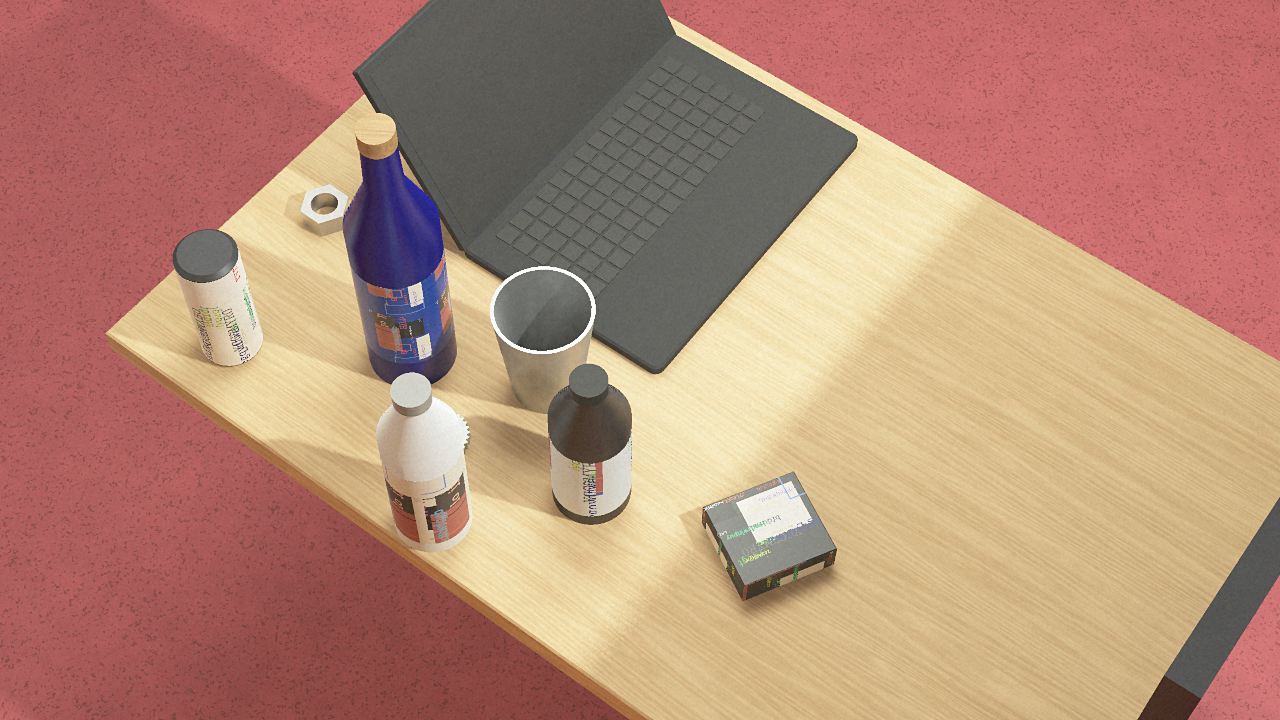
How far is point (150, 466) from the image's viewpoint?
231.2cm

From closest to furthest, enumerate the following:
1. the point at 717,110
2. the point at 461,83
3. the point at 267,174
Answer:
the point at 461,83, the point at 717,110, the point at 267,174

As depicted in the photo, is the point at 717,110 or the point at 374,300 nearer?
the point at 374,300

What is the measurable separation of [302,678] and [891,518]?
0.87 m

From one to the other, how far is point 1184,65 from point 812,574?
1.41 meters

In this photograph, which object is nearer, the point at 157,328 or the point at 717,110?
the point at 157,328

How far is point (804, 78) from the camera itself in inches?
104.30

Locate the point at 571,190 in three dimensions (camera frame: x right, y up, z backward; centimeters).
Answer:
(-6.2, 15.3, -172.9)

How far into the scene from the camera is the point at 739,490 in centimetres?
158.0

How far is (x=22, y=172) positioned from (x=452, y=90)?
111.4 cm

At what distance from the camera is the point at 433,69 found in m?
1.64

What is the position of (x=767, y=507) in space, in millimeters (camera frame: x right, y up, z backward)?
(103, -119, -1539)

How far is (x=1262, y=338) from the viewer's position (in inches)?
95.44

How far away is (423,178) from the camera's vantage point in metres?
1.65

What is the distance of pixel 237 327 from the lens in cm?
159.4

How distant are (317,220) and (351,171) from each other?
7.7cm

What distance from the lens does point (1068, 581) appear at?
60.53 inches
